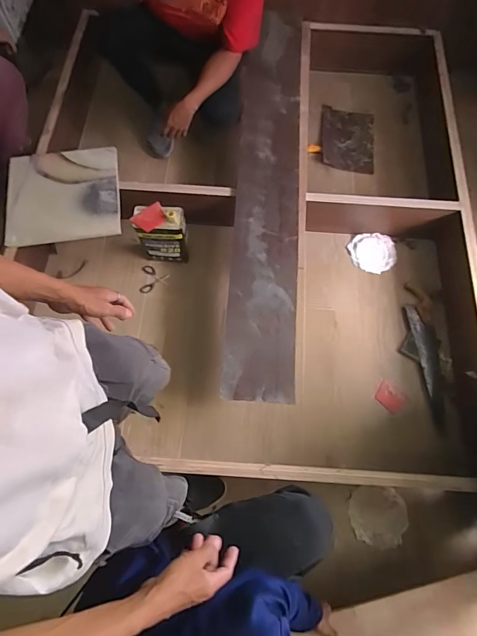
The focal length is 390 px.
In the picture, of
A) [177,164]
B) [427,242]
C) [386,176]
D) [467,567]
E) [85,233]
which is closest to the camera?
[467,567]

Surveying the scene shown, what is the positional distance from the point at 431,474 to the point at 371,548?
0.315 m

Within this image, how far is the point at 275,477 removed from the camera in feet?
3.529

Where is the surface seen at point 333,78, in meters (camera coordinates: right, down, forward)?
(0.495, -1.245, 1.989)

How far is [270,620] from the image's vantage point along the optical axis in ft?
1.834

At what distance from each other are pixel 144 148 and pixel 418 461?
1706 mm

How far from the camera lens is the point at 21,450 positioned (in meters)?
0.299

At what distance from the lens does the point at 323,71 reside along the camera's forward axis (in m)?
2.009

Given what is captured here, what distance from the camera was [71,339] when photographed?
0.512 metres

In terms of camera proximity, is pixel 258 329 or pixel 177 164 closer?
pixel 258 329

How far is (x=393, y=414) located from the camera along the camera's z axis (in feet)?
4.374

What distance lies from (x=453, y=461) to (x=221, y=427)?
722 millimetres

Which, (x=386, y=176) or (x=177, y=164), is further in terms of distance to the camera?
(x=386, y=176)

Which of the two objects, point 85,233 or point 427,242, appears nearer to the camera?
point 85,233

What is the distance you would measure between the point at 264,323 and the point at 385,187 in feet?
4.158

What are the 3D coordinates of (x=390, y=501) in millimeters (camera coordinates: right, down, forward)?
(482, 581, 1229)

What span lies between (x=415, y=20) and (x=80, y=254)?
1.984 metres

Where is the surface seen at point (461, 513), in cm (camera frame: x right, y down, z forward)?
(69.8, 61.1, 121.4)

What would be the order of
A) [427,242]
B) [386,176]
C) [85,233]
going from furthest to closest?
[386,176], [427,242], [85,233]

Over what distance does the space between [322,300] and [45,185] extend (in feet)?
3.673

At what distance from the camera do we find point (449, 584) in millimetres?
1034

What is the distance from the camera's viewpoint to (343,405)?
4.505 feet

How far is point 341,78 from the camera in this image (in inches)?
77.70
